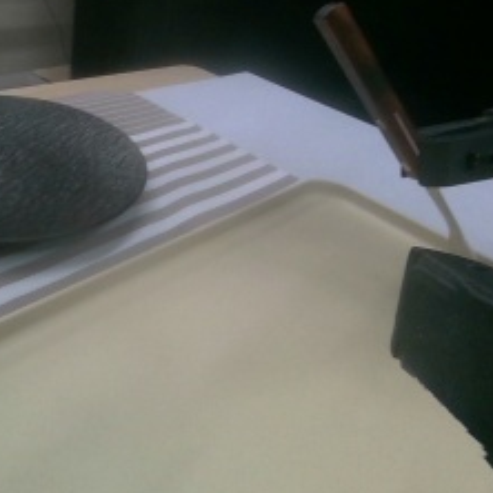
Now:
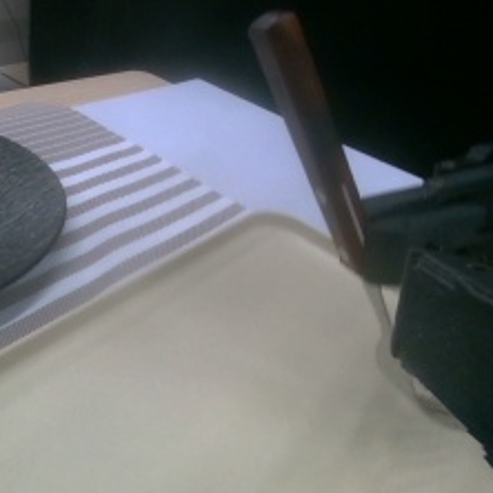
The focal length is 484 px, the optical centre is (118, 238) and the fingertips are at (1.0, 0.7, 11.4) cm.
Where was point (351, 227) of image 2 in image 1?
[408, 145]
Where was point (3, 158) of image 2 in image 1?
[85, 129]
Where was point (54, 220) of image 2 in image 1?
[136, 179]
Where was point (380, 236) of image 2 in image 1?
[431, 148]
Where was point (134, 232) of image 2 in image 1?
[203, 193]
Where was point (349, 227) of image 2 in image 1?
[406, 145]
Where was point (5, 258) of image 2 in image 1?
[100, 204]
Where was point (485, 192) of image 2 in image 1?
out of view
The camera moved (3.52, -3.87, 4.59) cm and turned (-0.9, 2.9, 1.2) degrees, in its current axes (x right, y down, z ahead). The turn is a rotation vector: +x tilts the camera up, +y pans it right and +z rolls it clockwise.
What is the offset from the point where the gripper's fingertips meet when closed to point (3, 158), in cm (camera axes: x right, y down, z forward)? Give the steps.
Same point in image 1: (85, 129)
Lens distortion: small
Corrected for the turn = (85, 129) rotated by (0.9, -2.9, -1.2) degrees = (58, 121)
Disparity in x = 58 - 3 = 55 px
Pixels from centre = 58 - 118 = -60 px
Depth = (focal length × move right - pixels from centre × move ahead) / disparity = (484 × 3.52 - (-60) × 4.59) / 55 = (1703.68 - (-275.4)) / 55 = 1979.08 / 55 = 36.0 cm
Right of the camera = (x - centre x) × depth / focal length = (3 - 118) × 36.0 / 484 = -8.6 cm
Down from the camera = (y - centre y) × depth / focal length = (158 - 238) × 36.0 / 484 = -6.0 cm
Offset = (right, down, depth) - fingertips = (-8.6, -6.0, 36.0) - (1.0, 0.7, 11.4) = (-9.6, -6.7, 24.6) cm
Between the fingers? no
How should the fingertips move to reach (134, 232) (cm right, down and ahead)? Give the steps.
Same point in image 1: (203, 193)
Lens distortion: small
Corrected for the turn = (203, 193) rotated by (0.9, -2.9, -1.2) degrees = (177, 184)
Disparity in y = 184 - 232 = -48 px
Pixels from centre = 184 - 238 = -54 px
Depth = (focal length × move down - pixels from centre × move ahead) / disparity = (484 × (-3.87) - (-54) × 4.59) / (-48) = (-1873.08 - (-247.86)) / (-48) = -1625.22 / (-48) = 33.9 cm
Right of the camera = (x - centre x) × depth / focal length = (134 - 118) × 33.9 / 484 = 1.1 cm
Down from the camera = (y - centre y) × depth / focal length = (232 - 238) × 33.9 / 484 = -0.4 cm
Offset = (right, down, depth) - fingertips = (1.1, -0.4, 33.9) - (1.0, 0.7, 11.4) = (0.1, -1.1, 22.5) cm
Between the fingers? no
